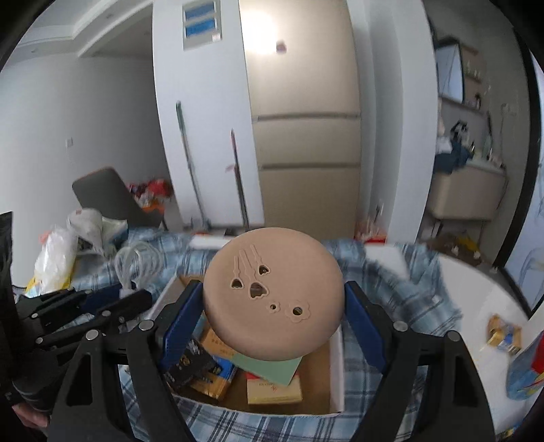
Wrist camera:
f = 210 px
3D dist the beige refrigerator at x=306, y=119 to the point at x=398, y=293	85.8 cm
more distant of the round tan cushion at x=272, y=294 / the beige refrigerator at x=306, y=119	The beige refrigerator
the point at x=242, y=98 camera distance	126.8 cm
